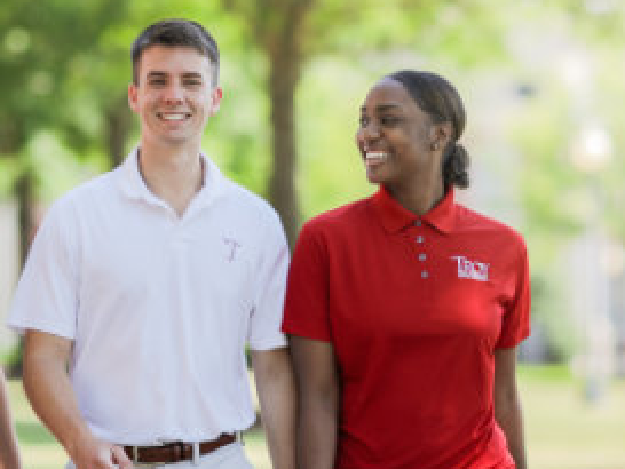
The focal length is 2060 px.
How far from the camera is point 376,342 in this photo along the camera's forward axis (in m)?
4.84

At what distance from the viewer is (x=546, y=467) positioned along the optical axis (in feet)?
67.5

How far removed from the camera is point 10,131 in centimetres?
3650

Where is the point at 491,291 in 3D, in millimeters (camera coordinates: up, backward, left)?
(-137, -4961, -426)

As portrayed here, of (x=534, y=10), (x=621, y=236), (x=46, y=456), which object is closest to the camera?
(x=46, y=456)

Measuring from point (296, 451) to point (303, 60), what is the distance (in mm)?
21190

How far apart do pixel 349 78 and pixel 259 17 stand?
36.2m

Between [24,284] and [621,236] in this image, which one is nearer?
[24,284]

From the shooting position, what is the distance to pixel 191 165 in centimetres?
511

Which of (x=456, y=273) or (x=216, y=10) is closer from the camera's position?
(x=456, y=273)

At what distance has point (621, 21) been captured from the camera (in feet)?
84.4

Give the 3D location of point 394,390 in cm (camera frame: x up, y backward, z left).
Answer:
(-36, -484, -19)

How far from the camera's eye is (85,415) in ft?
16.4

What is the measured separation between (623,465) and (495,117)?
59610 mm

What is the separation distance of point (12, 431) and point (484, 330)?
1.30 meters

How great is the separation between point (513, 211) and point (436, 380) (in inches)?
2704

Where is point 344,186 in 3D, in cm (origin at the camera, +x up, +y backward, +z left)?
(146, -6283, -97)

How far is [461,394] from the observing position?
16.0 ft

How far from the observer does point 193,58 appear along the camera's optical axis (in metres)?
5.00

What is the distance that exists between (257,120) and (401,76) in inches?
1363

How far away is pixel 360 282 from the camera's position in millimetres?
4882

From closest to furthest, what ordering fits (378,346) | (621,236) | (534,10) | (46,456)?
(378,346), (46,456), (534,10), (621,236)

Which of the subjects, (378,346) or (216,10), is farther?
(216,10)
